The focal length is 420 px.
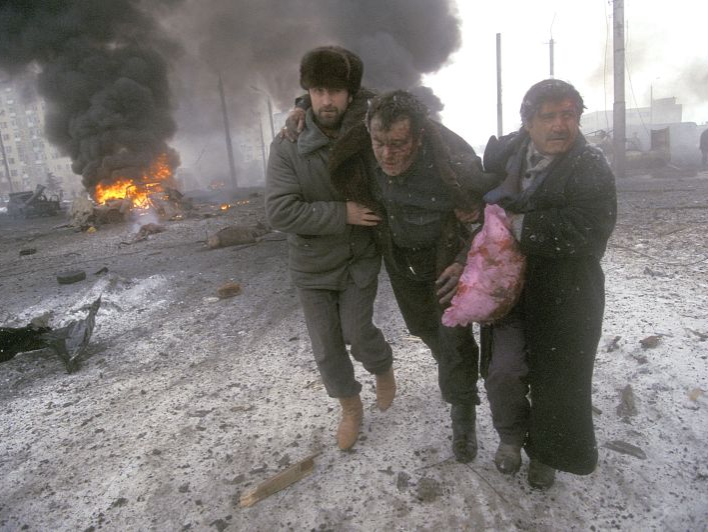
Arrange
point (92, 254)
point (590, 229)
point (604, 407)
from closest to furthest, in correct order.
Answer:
point (590, 229) < point (604, 407) < point (92, 254)

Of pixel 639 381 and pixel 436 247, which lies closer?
pixel 436 247

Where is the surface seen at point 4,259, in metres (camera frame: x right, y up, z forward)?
(-8.50, 0.16, 10.46)

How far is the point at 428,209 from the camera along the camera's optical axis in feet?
6.58

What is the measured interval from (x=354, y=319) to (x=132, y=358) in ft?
8.30

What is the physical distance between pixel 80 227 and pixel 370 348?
16.1m

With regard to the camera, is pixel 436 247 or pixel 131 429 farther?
pixel 131 429

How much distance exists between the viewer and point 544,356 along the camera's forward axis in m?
1.76

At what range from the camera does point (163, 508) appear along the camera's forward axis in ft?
6.64

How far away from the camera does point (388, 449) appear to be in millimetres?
2283

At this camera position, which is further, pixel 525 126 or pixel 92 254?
pixel 92 254

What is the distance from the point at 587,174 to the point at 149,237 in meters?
11.9

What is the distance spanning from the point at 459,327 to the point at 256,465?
4.30 ft

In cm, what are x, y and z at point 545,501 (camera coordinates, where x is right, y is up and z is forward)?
(85, -104, 183)

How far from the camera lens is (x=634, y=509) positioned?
1.75 metres

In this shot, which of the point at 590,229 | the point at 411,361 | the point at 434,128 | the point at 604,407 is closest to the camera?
the point at 590,229

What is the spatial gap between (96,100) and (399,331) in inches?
1000

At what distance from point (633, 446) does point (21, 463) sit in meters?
3.36

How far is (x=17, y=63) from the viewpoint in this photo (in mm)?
24482

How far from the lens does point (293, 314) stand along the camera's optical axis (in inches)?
177

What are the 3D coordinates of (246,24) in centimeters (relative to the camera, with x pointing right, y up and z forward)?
(-691, 1549, 2720)

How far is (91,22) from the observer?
2369cm

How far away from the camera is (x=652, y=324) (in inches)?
126
